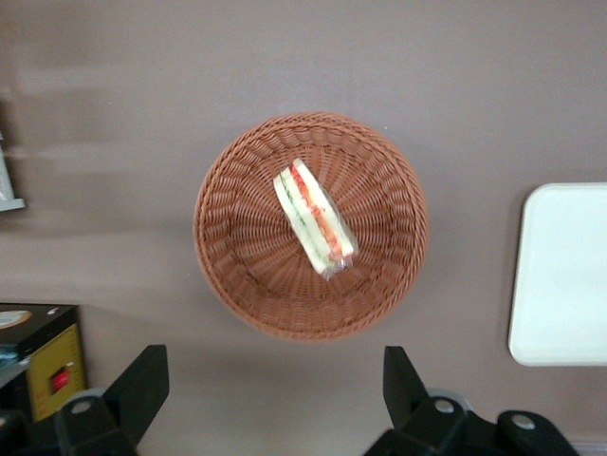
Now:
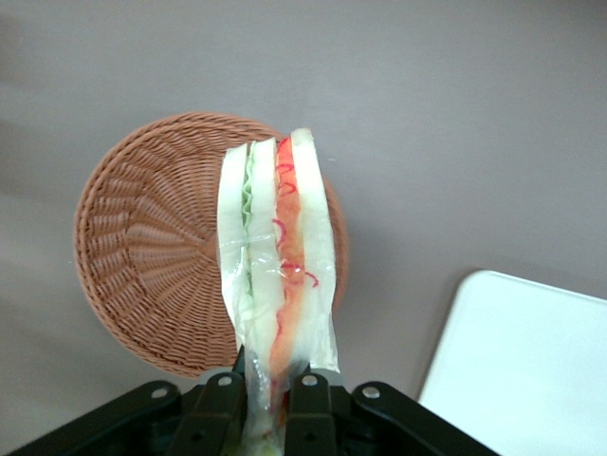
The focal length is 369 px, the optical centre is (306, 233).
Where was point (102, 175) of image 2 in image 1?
[208, 191]
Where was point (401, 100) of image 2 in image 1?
[433, 59]
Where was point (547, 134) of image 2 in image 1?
[571, 50]
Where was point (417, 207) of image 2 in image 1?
[469, 148]
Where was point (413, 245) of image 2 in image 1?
[474, 181]
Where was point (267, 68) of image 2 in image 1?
[313, 66]
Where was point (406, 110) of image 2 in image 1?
[439, 67]
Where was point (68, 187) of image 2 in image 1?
[173, 212]
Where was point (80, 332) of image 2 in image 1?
[209, 331]
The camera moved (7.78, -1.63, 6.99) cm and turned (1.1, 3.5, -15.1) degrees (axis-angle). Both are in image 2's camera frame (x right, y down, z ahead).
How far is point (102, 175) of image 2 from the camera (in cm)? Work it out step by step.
Same point in image 1: (208, 191)
Lens distortion: small
With the camera's turn undone = (208, 191) rotated by (-1.1, -3.5, 15.1) degrees = (198, 170)
Parallax in x = 198 − 102 = 96 px
Pixels from centre = 198 − 306 = -108 px
Depth = (focal length × move right − pixels from centre × move ahead) / parallax = (369 × 7.78 − (-108) × 6.99) / 96 = (2870.82 − (-754.92)) / 96 = 3625.74 / 96 = 37.8 cm
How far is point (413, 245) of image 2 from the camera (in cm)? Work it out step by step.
Same point in image 1: (474, 181)
Lens distortion: small
With the camera's turn undone = (474, 181) rotated by (-1.1, -3.5, 15.1) degrees = (454, 231)
Parallax in x = 454 − 413 = 41 px
Pixels from centre = 454 − 306 = 148 px
Depth = (focal length × move right − pixels from centre × move ahead) / parallax = (369 × 7.78 − 148 × 6.99) / 41 = (2870.82 − 1034.52) / 41 = 1836.3 / 41 = 44.8 cm
